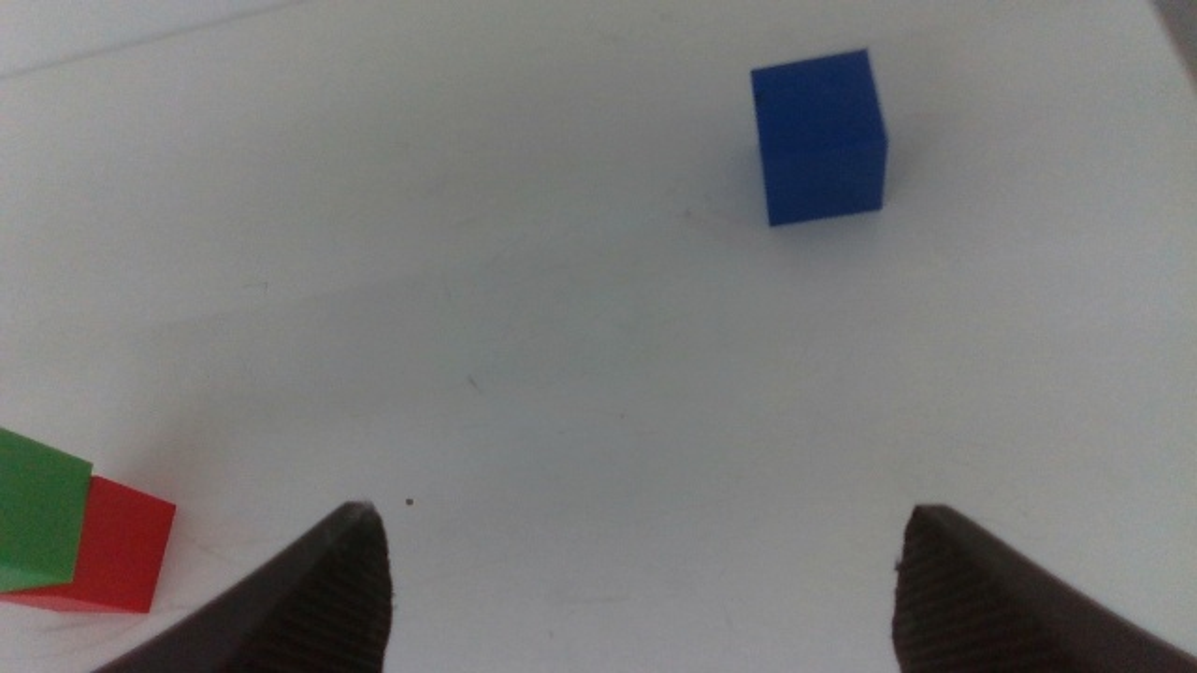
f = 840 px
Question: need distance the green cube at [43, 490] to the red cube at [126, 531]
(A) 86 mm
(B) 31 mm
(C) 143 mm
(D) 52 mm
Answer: D

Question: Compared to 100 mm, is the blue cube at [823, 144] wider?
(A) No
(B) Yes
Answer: A

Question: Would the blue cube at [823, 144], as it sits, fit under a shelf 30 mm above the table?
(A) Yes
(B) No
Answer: B

